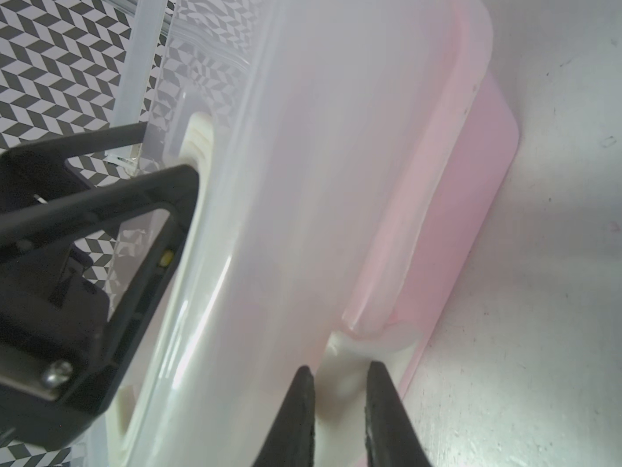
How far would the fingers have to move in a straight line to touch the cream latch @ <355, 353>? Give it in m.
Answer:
0.017 m
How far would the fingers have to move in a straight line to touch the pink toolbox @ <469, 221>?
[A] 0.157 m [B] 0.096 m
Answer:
[B]
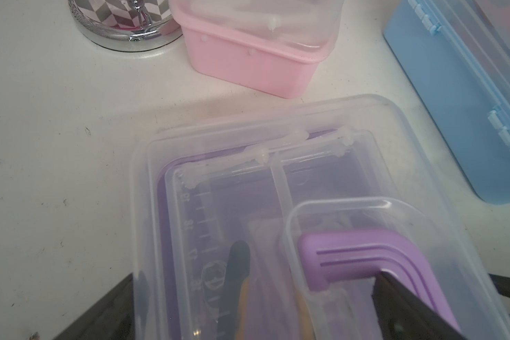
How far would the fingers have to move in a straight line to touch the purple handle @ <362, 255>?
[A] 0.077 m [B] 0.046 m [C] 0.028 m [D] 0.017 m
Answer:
[B]
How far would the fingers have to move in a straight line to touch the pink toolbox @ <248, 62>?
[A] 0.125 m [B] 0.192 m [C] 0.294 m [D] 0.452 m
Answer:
[B]
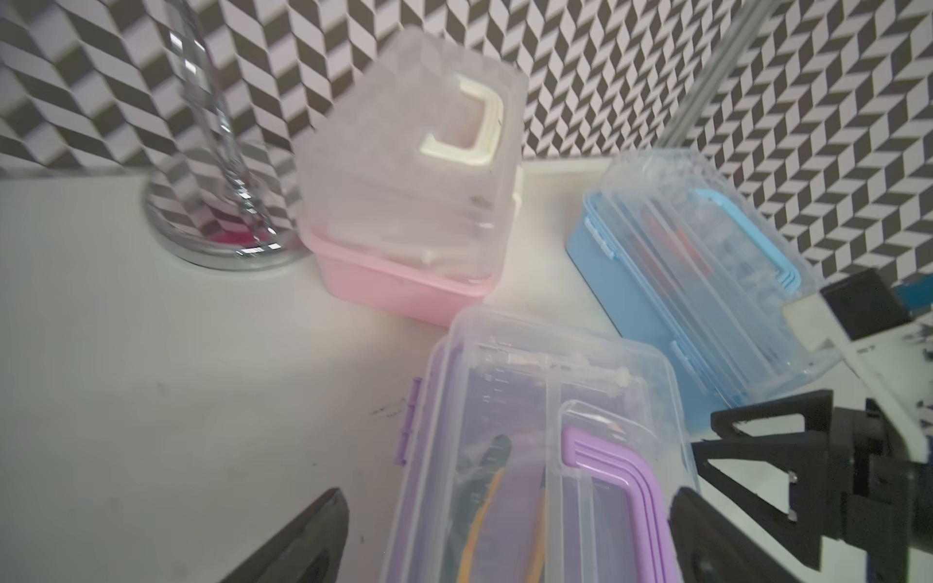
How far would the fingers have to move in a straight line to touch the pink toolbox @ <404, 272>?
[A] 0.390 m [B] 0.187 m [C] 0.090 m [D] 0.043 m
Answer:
[B]
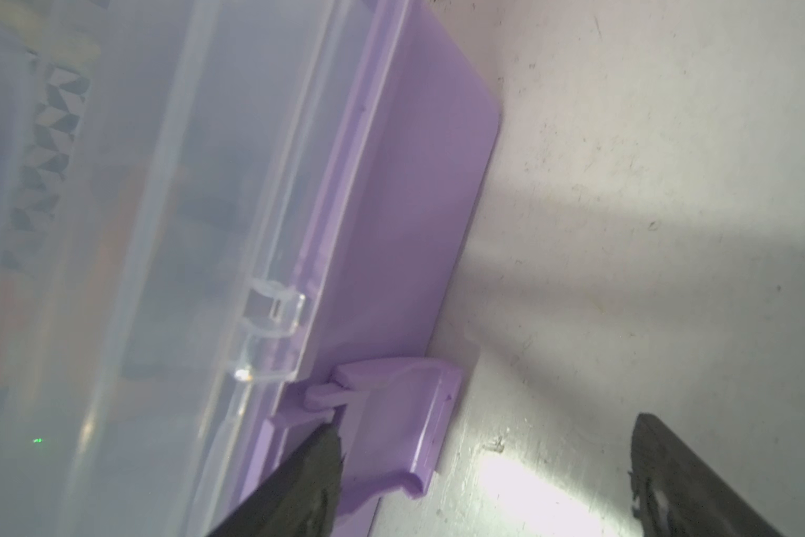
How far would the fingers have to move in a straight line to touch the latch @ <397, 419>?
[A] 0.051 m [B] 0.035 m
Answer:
[B]
